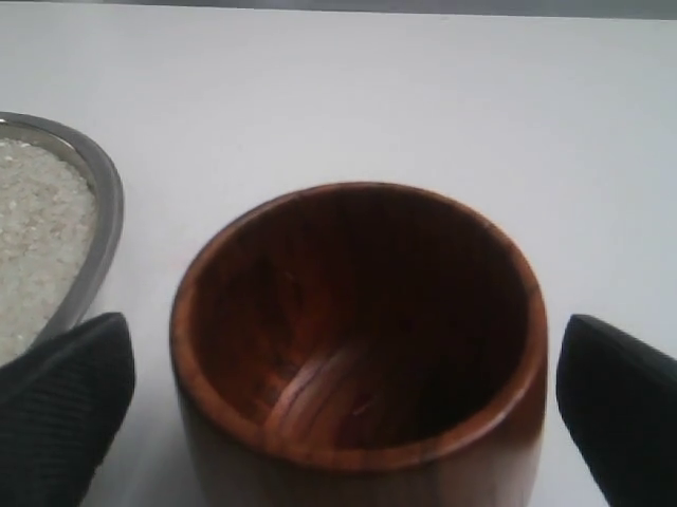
Where in the image can you see the cup? (Use 'null' if it's out of view.)
(360, 316)
I'd like the distance from the camera to point (162, 396). Answer in centimetres.
17.1 cm.
What's the depth to point (663, 177) (centimetres)?
About 24.9 cm.
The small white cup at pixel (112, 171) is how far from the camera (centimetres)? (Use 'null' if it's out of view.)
null
